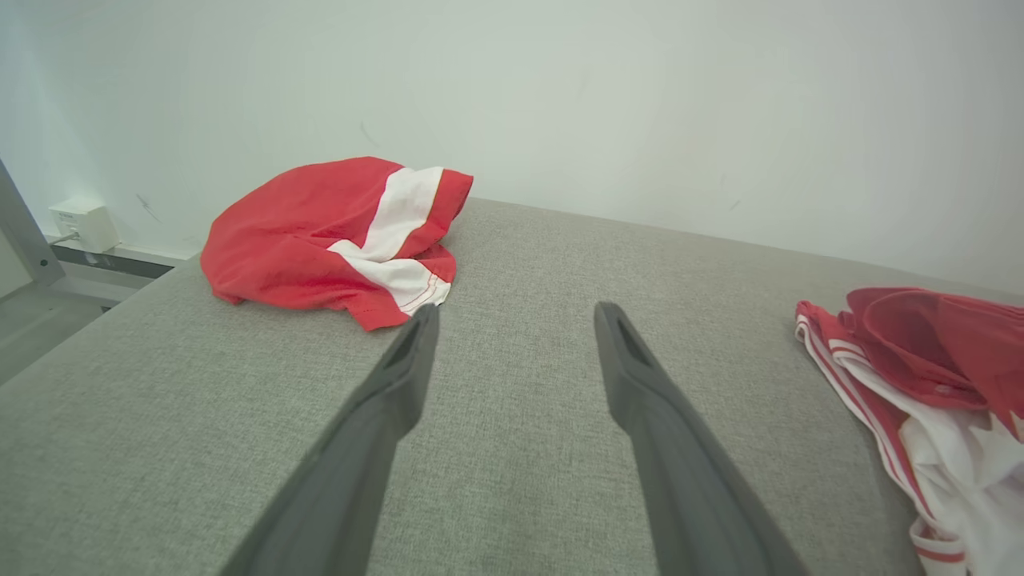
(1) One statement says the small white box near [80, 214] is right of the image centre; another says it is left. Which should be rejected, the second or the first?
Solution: the first
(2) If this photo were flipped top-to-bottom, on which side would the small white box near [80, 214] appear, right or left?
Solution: left
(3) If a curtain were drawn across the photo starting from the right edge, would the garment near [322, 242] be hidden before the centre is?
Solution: no
